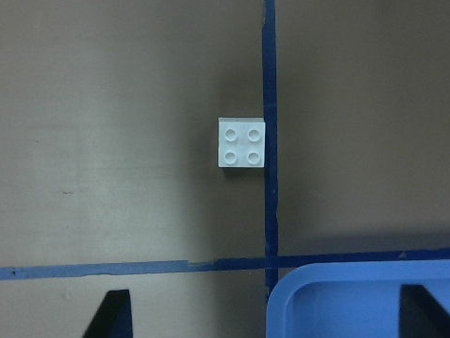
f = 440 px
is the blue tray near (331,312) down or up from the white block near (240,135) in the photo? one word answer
down
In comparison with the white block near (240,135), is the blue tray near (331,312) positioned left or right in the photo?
right
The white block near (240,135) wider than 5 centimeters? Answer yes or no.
no
